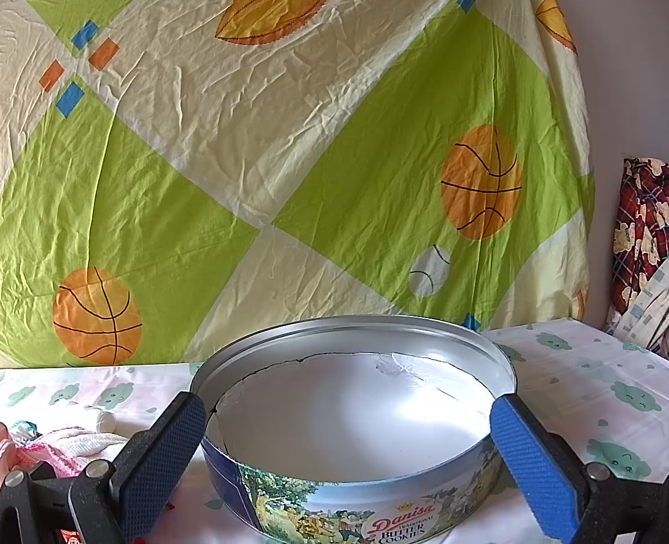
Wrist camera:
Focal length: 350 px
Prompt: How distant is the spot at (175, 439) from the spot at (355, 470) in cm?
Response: Roughly 18.1 centimetres.

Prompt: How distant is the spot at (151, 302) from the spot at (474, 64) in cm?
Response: Roughly 55.9 centimetres.

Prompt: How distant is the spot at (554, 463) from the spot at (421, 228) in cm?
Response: Roughly 40.7 centimetres.

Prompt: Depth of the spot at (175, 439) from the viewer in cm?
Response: Roughly 8.7 centimetres.

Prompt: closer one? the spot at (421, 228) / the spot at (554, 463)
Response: The spot at (554, 463).

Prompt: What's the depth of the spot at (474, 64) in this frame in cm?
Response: Roughly 41.2 centimetres.

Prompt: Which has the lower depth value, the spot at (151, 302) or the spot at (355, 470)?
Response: The spot at (355, 470).

